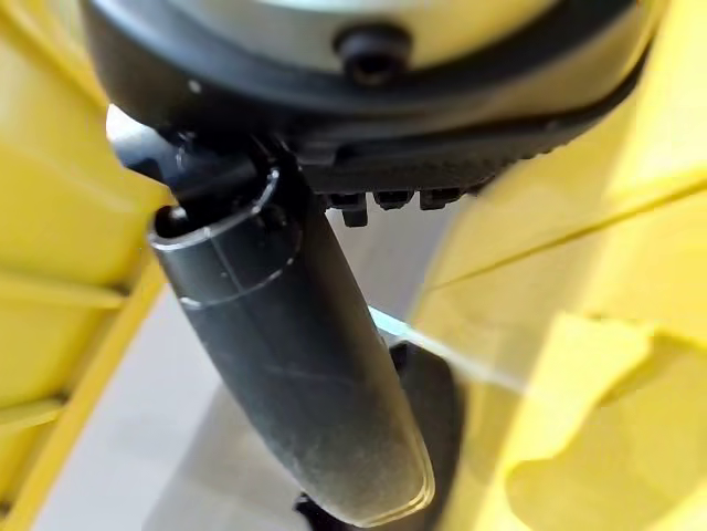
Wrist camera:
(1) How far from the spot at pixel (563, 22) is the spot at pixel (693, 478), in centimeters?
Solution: Straight line: 10.3 cm.
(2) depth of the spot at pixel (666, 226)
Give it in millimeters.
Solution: Depth: 118 mm.
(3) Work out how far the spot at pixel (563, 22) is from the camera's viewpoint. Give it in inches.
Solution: 1.7 in or so.
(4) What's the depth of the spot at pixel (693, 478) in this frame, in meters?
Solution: The depth is 0.077 m.
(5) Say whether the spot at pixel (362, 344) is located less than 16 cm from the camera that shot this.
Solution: Yes.
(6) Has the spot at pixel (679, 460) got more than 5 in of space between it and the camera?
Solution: No.
